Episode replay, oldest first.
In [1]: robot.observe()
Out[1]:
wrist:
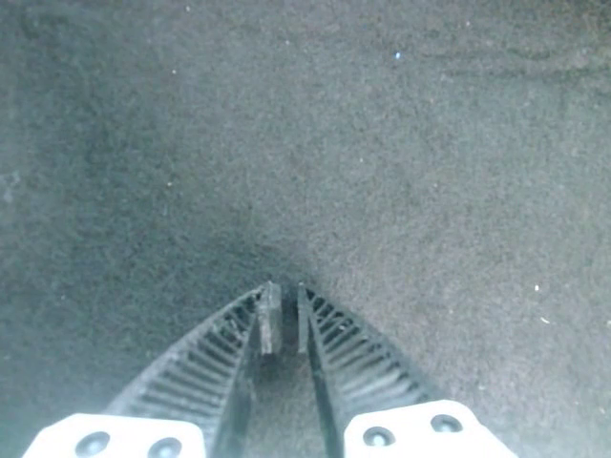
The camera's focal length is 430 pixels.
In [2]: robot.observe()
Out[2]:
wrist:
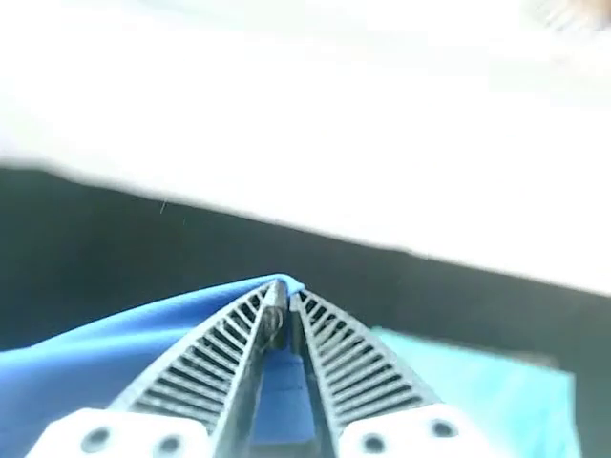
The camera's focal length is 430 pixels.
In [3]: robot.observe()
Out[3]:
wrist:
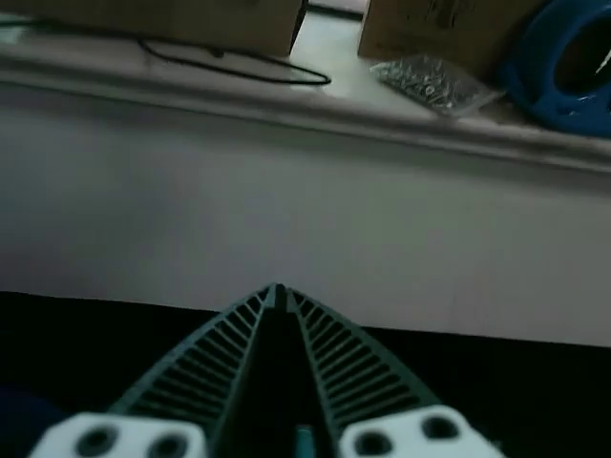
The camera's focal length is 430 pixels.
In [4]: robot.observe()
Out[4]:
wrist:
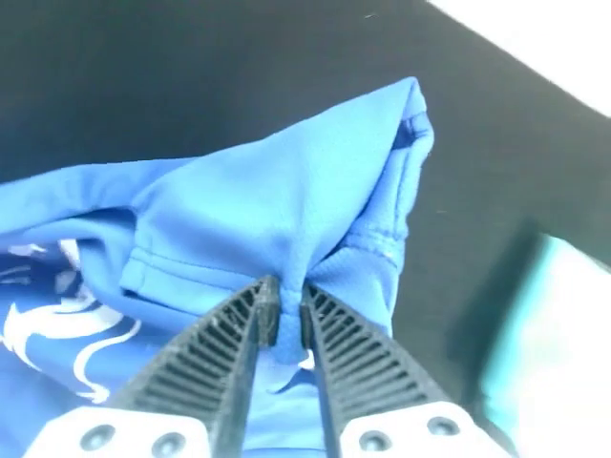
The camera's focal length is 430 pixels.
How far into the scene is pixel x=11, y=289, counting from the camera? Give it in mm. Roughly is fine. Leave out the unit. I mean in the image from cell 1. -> 127
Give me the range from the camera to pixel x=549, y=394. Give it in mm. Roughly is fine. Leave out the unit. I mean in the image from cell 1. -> 127
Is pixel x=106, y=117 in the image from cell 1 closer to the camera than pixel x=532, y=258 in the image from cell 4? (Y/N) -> Y
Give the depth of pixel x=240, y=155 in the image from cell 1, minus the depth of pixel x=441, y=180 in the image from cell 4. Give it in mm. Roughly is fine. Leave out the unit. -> -188
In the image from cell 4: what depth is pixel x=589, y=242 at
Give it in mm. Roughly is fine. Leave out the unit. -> 326
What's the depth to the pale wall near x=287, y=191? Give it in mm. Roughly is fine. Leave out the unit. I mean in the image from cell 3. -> 407
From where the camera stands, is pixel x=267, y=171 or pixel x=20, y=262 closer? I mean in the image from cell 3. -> pixel x=267, y=171
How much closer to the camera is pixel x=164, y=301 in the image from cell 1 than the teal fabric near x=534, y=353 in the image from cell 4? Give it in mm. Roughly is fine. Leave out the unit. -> 164
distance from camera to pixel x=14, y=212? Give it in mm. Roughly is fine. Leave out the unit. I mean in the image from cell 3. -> 417
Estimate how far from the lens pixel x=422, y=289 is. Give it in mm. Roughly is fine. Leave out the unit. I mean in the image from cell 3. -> 481
